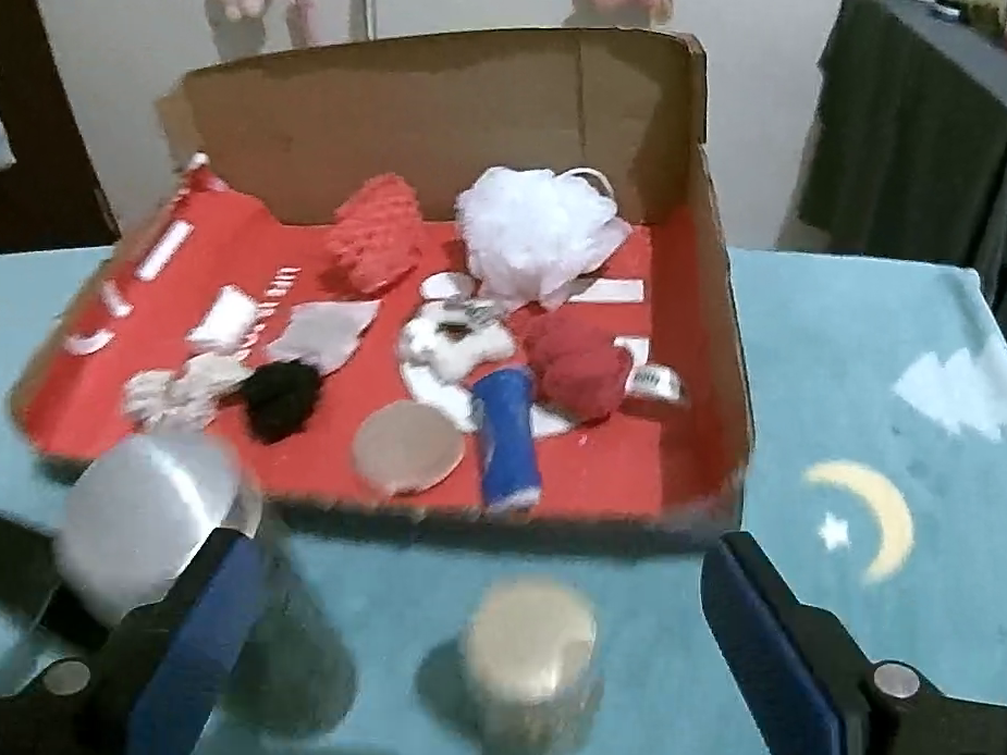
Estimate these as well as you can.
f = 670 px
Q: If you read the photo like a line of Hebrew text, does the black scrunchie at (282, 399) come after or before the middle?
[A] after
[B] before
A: [A] after
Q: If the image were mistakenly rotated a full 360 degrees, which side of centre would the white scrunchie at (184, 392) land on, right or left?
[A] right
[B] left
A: [B] left
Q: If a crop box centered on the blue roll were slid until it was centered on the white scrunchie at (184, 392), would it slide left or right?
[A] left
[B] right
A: [A] left
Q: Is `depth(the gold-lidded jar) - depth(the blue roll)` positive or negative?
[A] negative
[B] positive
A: [A] negative
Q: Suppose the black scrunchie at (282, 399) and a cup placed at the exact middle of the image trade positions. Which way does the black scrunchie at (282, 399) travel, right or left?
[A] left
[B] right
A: [B] right
